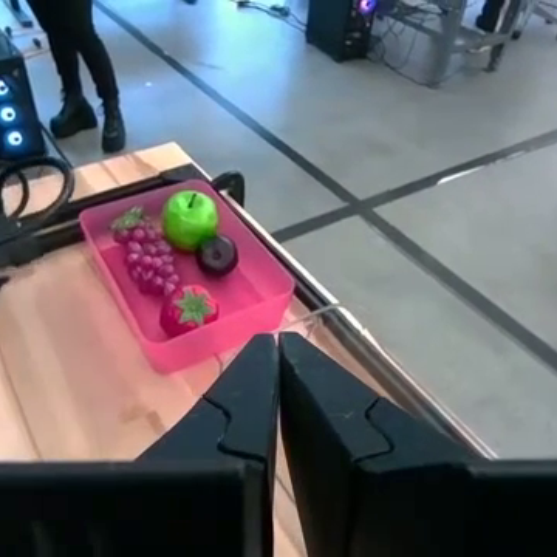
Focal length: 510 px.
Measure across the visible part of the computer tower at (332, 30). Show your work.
Physical size ≈ 46.8 cm
Edges: (305, 30), (370, 30)
Size in pixels = 370 - 305 = 65 px
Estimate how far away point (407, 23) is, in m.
3.27
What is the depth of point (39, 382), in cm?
55.0
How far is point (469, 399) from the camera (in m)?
1.54
